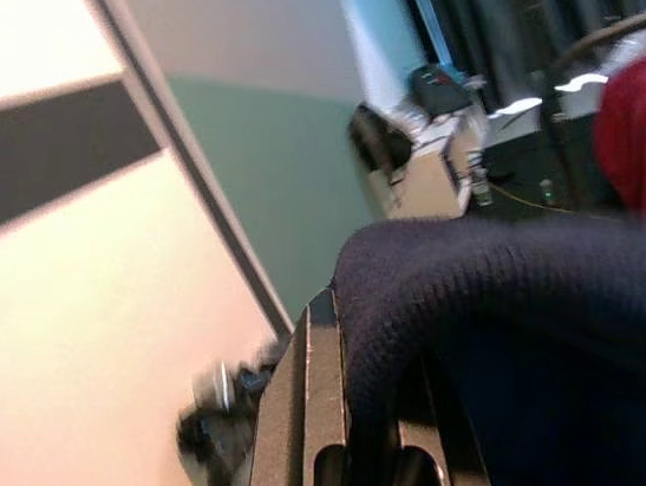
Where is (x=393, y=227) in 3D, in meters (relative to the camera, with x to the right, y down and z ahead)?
(0.015, -0.003, 0.103)

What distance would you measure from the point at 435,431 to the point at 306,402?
17 mm

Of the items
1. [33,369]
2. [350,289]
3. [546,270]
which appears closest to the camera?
[546,270]

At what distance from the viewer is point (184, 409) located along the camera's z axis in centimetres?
106.7

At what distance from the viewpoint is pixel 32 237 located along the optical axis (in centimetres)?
88.0

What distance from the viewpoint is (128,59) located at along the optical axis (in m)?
1.143

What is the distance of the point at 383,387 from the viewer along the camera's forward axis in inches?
2.58

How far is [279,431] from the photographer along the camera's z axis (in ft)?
0.209

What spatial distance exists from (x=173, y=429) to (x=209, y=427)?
0.087 meters

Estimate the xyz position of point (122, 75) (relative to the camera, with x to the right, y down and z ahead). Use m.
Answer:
(-0.475, -0.397, 1.126)

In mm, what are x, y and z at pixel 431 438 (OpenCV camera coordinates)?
(14, 25, 62)

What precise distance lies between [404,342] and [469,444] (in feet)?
0.051

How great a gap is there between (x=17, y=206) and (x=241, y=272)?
584mm

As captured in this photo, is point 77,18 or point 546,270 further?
point 77,18

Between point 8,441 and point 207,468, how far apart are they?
37.1cm

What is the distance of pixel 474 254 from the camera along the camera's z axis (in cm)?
6.0

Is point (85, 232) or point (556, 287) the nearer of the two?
point (556, 287)

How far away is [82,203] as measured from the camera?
97.4 centimetres

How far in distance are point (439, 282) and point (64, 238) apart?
1009 millimetres

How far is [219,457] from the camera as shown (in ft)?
3.124

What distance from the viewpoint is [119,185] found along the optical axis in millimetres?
1063

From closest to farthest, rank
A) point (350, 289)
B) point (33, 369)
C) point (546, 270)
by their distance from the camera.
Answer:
1. point (546, 270)
2. point (350, 289)
3. point (33, 369)

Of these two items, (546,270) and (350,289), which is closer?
(546,270)
